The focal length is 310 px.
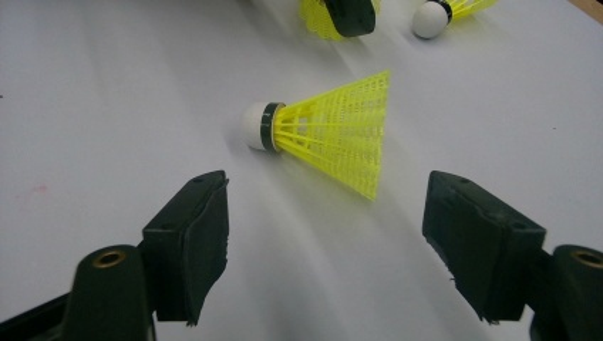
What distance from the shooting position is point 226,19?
0.243 metres

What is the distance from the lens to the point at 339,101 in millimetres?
148

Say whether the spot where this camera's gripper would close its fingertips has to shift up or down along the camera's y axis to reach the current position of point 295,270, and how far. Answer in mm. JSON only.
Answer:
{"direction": "down", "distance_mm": 41}

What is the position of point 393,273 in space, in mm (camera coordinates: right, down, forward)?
(46, 51, 152)

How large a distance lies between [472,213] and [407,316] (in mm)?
87

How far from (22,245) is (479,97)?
11.34 inches

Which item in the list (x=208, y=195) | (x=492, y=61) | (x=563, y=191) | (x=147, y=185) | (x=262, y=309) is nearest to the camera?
(x=208, y=195)

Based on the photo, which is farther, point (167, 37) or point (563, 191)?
point (167, 37)

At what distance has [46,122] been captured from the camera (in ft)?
0.571

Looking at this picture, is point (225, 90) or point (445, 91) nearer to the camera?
point (225, 90)

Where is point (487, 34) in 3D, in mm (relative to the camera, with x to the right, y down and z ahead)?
(166, -121, 274)

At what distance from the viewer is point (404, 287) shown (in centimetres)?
14.9

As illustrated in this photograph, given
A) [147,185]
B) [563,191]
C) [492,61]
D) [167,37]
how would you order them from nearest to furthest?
[147,185], [563,191], [167,37], [492,61]

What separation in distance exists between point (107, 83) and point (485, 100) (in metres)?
0.262

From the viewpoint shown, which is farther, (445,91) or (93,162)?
(445,91)

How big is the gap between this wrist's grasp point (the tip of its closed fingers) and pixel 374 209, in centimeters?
6.7

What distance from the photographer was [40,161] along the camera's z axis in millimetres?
161

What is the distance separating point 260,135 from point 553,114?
0.221 m

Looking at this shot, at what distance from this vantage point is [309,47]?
235mm

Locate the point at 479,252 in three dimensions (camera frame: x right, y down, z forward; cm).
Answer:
(4.4, 2.0, 7.5)

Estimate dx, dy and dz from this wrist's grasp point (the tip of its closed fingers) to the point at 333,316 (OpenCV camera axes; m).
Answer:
(0.006, 0.059, 0.027)

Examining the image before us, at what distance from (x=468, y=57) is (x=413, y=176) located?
13.8 centimetres

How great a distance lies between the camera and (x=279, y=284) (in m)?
0.143

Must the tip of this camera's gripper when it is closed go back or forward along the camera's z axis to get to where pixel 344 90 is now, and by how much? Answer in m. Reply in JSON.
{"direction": "forward", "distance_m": 0.039}

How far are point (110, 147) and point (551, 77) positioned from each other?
0.328m

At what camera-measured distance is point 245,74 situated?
8.36 inches

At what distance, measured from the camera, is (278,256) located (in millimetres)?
150
